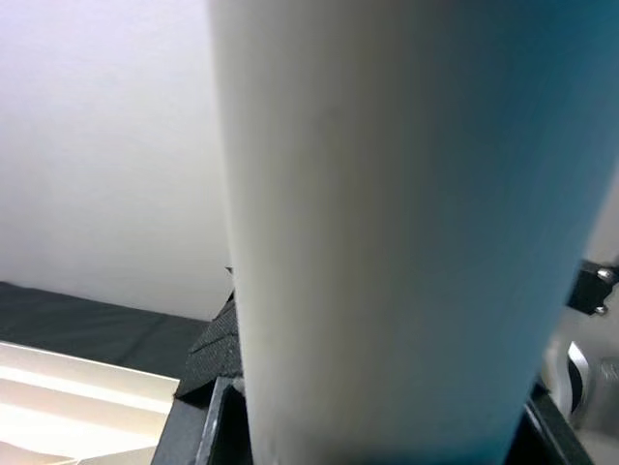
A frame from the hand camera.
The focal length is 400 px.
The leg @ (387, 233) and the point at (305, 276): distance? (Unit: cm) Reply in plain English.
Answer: The distance of the leg @ (387, 233) from the point at (305, 276) is about 1.2 cm.
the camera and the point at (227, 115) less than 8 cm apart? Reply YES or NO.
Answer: YES
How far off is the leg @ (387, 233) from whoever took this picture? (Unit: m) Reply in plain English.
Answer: The range from the camera to the leg @ (387, 233) is 0.046 m.
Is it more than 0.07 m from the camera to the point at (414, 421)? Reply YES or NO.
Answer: NO
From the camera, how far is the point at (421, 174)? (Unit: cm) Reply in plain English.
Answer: The camera sees the point at (421, 174) at a depth of 4.3 cm.
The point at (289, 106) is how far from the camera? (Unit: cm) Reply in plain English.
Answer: Relative to the camera, the point at (289, 106) sits at a depth of 4.4 cm.
